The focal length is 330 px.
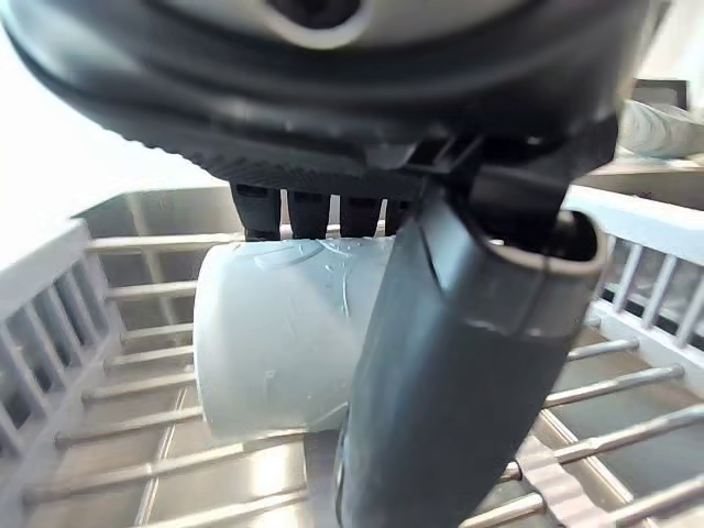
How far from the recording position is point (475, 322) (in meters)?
0.055

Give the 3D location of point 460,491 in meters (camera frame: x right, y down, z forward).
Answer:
(0.019, 0.044, 0.070)

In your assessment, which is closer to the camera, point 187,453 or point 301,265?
point 301,265

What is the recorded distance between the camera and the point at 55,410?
0.143m

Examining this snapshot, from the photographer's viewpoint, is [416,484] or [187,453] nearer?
[416,484]

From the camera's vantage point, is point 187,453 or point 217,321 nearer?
point 217,321

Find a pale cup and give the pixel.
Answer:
(276, 329)

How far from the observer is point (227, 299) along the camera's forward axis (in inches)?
3.85

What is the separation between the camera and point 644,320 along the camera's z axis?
7.56 inches

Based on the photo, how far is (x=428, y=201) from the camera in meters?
0.058

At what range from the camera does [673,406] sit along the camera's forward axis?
15.5cm

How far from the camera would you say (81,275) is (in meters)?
0.175

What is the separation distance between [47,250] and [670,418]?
0.280 m

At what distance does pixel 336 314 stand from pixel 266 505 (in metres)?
0.077

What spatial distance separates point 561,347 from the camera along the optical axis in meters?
0.056

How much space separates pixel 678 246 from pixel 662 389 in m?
0.085

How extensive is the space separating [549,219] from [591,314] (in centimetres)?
19.7

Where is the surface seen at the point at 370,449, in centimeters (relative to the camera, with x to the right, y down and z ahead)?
(0.1, 3.8, 7.4)
